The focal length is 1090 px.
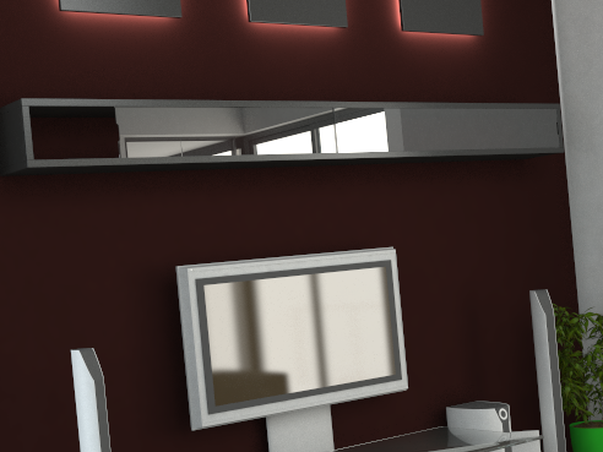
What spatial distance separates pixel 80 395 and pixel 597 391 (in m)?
3.56

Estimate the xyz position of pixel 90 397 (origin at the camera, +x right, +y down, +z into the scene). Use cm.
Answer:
(-92, 75, 465)

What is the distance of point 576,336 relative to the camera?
22.9 feet

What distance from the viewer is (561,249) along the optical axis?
731cm

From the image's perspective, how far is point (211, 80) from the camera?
18.6 feet

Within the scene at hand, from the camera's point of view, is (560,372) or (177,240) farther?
(560,372)

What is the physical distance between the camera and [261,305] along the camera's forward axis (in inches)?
217

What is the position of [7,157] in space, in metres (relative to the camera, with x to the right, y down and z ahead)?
(-1.32, -0.31, 4.81)

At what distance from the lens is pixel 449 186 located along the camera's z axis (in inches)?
264

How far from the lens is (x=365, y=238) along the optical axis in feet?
20.5

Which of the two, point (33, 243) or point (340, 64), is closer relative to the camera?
point (33, 243)

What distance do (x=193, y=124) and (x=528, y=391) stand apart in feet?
10.0

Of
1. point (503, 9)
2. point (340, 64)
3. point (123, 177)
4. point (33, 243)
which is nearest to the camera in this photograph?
point (33, 243)

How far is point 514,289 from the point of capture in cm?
699

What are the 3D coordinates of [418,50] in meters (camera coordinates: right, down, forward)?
(0.69, -1.04, 6.63)

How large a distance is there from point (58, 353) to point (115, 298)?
41 cm

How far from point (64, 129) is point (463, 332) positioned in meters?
2.85

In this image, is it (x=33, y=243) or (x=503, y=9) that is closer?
(x=33, y=243)

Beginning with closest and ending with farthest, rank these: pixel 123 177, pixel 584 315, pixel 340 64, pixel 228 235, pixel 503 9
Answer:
1. pixel 123 177
2. pixel 228 235
3. pixel 340 64
4. pixel 584 315
5. pixel 503 9

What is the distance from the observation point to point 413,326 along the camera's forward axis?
21.1ft

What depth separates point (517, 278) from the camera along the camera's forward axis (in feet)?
23.0

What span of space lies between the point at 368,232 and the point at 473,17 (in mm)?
1590

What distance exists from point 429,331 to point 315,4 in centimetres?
201
